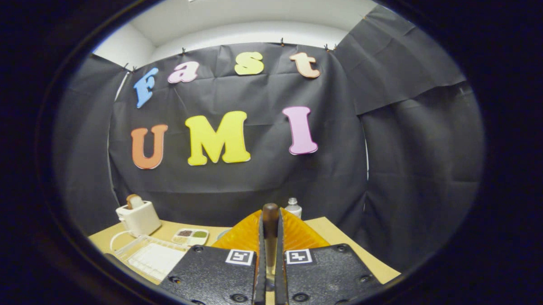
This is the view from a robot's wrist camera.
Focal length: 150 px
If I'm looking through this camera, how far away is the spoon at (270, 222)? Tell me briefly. Looks like 0.118 m.
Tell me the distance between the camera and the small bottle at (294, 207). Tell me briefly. 0.471 m, roughly.
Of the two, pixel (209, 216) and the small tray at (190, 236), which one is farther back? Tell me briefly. Pixel (209, 216), it's more distant.
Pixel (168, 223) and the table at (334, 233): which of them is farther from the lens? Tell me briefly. That's pixel (168, 223).
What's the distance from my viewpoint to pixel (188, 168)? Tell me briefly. It's about 0.706 m away.
